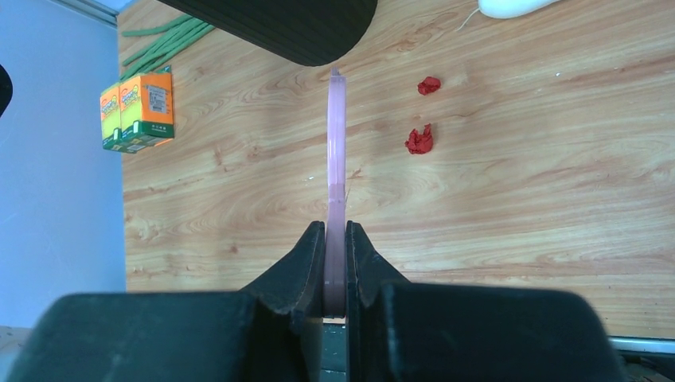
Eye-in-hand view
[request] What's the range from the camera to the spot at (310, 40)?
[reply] 43.2 cm.
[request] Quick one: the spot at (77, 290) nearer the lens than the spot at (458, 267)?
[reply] No.
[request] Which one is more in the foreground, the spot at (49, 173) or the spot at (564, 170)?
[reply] The spot at (564, 170).
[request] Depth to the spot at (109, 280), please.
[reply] 76.9 cm.
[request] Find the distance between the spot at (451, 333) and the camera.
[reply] 3.1 cm.
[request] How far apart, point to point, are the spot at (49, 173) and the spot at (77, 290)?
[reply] 25.1 cm.
